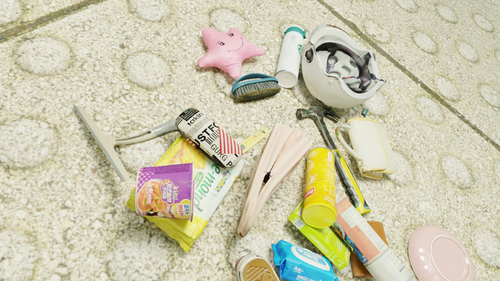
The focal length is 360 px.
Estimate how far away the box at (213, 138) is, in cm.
75.7
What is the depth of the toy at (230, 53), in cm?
98.4
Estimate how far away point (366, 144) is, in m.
0.93
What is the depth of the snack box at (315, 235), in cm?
80.3
